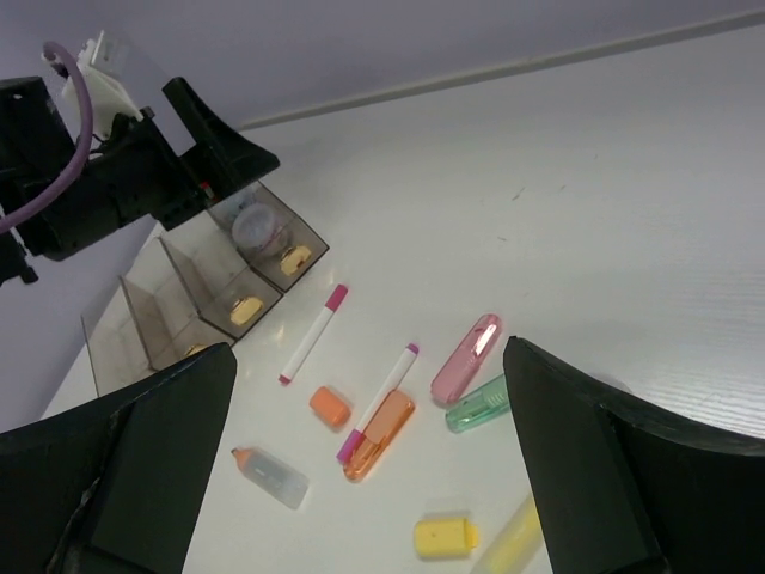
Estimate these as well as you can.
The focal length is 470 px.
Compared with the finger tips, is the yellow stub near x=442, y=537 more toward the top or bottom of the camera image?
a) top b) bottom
b
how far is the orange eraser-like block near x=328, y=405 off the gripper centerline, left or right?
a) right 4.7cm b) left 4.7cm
b
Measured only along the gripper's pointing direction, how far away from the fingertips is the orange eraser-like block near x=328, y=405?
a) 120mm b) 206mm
a
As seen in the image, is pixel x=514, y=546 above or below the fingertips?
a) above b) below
b
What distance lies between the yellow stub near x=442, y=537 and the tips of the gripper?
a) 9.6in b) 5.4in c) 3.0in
a
